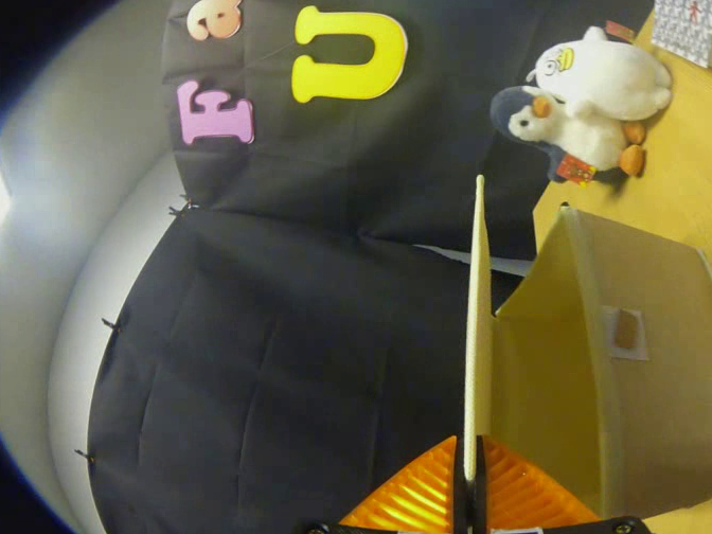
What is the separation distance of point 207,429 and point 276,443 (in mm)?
197

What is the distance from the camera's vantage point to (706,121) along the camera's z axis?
0.21m

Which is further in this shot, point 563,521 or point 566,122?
point 566,122

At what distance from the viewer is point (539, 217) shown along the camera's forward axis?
0.78 metres

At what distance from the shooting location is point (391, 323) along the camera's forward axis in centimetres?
94.5

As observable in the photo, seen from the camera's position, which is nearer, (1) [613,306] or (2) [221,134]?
(1) [613,306]

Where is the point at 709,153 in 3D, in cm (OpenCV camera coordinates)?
(35.5, -16.5, 20.9)

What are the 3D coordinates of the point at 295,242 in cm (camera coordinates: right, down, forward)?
(-20.2, -9.4, 112.5)

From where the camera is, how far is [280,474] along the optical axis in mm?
686

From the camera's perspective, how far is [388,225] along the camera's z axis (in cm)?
110.6

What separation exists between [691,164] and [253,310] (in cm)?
102.5

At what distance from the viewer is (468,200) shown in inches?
36.97

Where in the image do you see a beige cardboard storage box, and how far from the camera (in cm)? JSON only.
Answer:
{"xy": [671, 373], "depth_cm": 13.8}

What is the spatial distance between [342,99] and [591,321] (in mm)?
864

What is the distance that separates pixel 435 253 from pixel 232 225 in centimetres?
71.5

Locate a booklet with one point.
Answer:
[697, 7]

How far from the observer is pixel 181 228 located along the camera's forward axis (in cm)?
118.5

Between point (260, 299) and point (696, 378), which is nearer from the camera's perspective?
point (696, 378)

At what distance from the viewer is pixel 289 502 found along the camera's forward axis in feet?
2.09
